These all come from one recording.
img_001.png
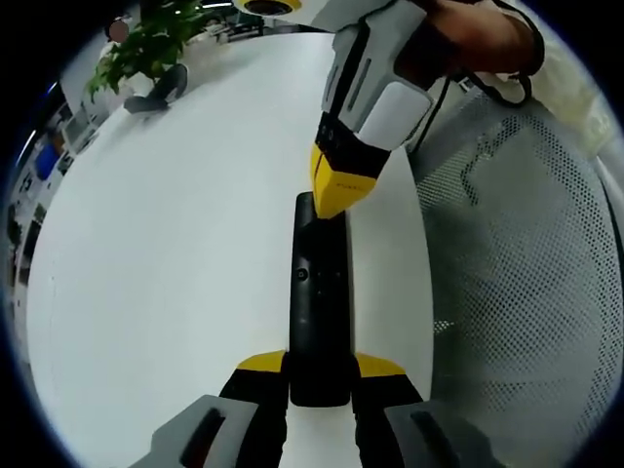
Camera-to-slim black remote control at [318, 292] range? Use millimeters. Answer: 132
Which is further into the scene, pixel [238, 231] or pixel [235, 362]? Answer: pixel [238, 231]
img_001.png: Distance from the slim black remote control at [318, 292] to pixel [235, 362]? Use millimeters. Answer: 79
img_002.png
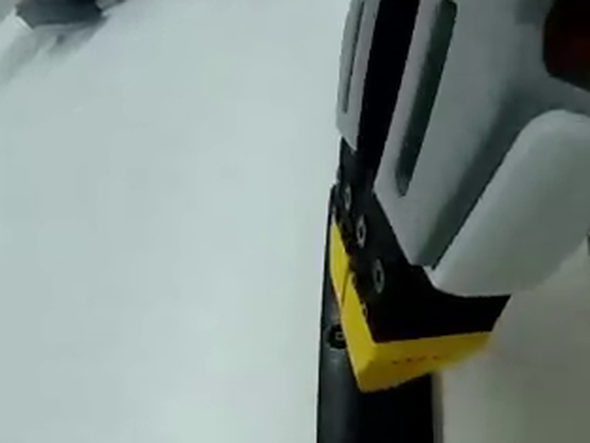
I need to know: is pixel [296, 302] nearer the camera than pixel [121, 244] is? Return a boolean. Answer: True
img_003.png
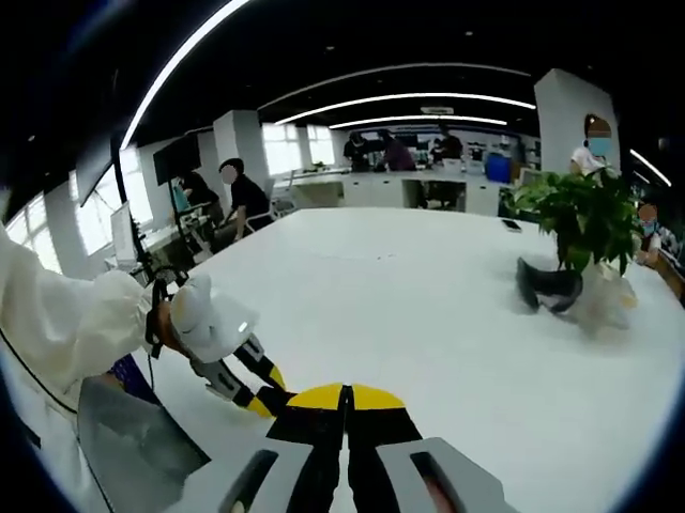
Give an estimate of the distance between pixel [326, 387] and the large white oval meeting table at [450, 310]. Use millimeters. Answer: 364
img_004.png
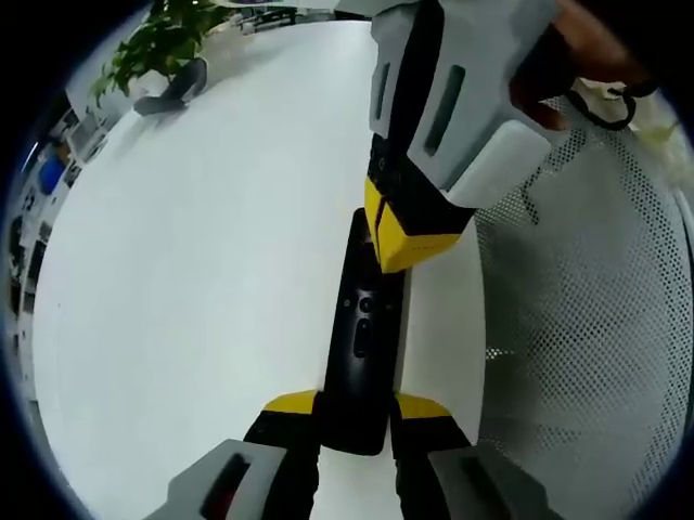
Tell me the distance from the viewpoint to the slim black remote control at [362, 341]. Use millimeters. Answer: 122
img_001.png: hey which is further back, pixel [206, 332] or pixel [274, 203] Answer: pixel [274, 203]
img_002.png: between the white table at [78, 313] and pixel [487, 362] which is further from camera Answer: white table at [78, 313]
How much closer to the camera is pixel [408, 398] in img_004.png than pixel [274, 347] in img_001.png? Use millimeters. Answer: 34
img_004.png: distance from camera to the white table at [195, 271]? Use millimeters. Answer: 146
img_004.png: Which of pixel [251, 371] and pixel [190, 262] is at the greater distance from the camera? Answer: pixel [190, 262]
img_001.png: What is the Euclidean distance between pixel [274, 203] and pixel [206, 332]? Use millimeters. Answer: 119
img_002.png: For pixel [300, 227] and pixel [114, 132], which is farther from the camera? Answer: pixel [114, 132]
